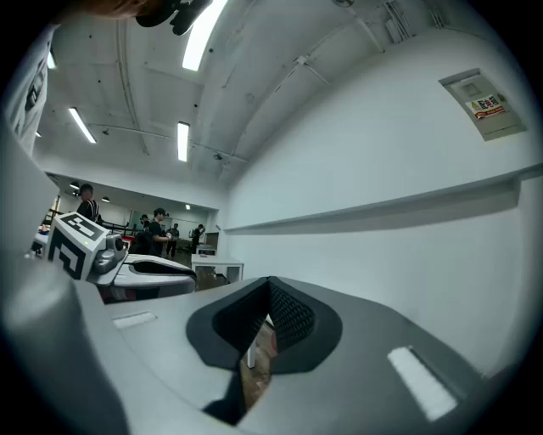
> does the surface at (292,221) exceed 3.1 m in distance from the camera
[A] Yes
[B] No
B
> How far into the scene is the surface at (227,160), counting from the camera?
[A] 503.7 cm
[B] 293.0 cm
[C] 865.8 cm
B
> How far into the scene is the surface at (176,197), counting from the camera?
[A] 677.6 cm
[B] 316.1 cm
B
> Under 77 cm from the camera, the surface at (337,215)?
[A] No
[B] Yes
A
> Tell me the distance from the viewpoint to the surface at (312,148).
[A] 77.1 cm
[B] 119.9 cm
B
